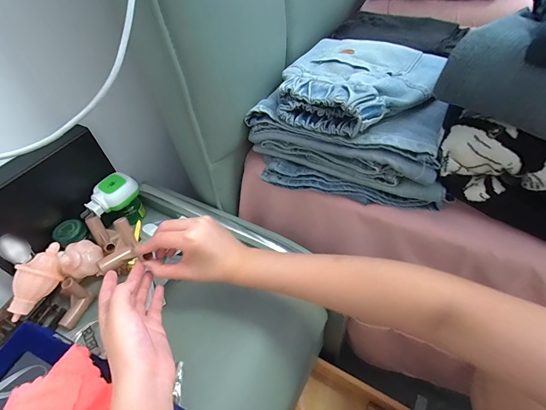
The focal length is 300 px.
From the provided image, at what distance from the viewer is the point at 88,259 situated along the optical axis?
415 millimetres

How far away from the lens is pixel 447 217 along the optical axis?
37.1 cm

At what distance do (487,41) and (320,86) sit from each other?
16.8 cm

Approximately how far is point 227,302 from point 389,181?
276 millimetres

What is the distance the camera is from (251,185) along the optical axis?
49.8 cm

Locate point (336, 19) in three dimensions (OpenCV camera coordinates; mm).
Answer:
(127, -372, 609)

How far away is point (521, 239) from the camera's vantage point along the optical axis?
33.6 cm

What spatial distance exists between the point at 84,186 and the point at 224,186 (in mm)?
222

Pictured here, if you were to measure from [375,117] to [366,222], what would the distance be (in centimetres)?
14.1

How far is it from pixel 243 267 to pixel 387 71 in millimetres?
330

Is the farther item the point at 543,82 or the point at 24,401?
the point at 24,401

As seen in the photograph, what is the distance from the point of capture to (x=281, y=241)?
46.1cm

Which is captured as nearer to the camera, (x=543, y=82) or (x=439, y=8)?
(x=543, y=82)

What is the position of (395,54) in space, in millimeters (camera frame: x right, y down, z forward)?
(187, -229, 464)

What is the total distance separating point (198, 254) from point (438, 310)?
0.233m

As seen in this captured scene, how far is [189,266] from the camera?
34.1 centimetres

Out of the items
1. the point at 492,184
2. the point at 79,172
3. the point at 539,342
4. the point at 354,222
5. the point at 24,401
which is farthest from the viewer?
the point at 79,172

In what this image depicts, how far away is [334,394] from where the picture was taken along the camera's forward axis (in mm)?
614

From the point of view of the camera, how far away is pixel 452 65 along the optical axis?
0.286m

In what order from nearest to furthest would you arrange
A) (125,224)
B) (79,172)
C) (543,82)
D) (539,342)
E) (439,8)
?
(539,342) → (543,82) → (125,224) → (79,172) → (439,8)

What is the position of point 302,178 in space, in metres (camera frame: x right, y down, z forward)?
(0.040, -0.037, 0.419)

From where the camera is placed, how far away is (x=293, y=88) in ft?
1.226

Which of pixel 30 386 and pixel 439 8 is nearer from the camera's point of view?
pixel 30 386
